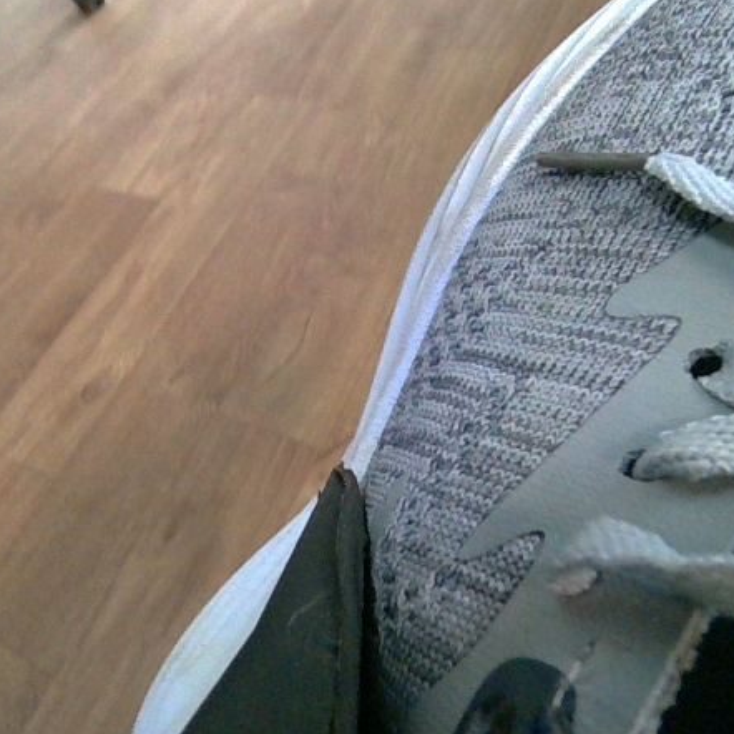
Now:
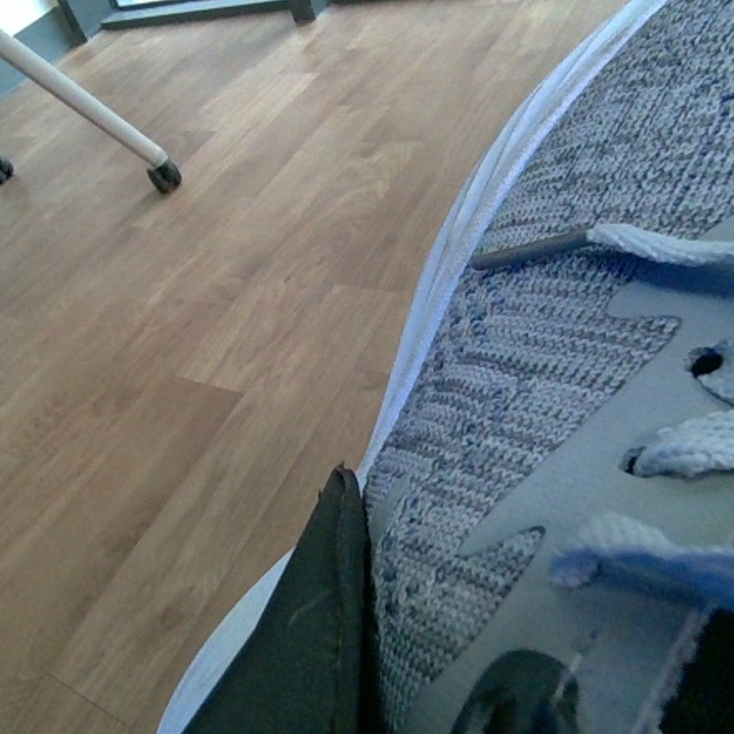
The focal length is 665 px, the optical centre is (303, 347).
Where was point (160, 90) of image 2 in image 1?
out of view
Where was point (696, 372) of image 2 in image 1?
on the gripper
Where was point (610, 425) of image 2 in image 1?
on the gripper
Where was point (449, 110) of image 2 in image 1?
out of view
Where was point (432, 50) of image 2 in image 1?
out of view
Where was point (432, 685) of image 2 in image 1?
on the gripper
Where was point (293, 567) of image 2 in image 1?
on the gripper
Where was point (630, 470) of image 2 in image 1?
on the gripper
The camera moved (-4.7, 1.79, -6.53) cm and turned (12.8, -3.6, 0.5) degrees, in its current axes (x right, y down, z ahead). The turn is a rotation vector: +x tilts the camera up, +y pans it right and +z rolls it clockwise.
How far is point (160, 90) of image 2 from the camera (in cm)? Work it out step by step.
In image 1: out of view, so can't triangulate
Depth by eye ≈ 161.0 cm
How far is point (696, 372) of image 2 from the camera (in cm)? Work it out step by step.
In image 1: it moves with the camera, so can't triangulate
Depth by eye ≈ 7.0 cm
